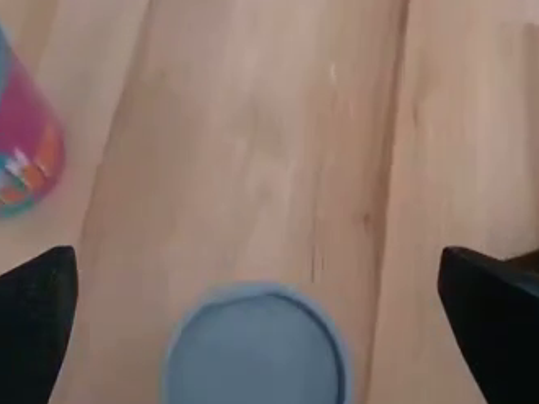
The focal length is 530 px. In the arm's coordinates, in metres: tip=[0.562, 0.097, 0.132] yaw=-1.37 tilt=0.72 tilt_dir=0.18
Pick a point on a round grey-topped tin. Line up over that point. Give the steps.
Round grey-topped tin: pixel (258, 365)
Going straight down, the gripper lands at: (242, 310)
Error right in the image: about 0.005 m
Error up in the image: about -0.018 m
Image right, in the arm's axes = (cos(yaw), sin(yaw)) = (cos(-1.37), sin(-1.37)) = (0.199, -0.980)
Image up, in the arm's axes = (-sin(yaw), cos(yaw)) = (0.980, 0.199)
Move = error right * image right + error up * image up = 0.005 * (0.199, -0.980) + (-0.018) * (0.980, 0.199) = (-0.017, -0.008) m
Target = tip + move = (0.562, 0.097) + (-0.017, -0.008) = (0.545, 0.089) m
Distance to move = sqrt((-0.017)^2 + (-0.008)^2) = 0.019 m
Lined up to begin with (within 0.02 m)? 0.019 < 0.02, so yes
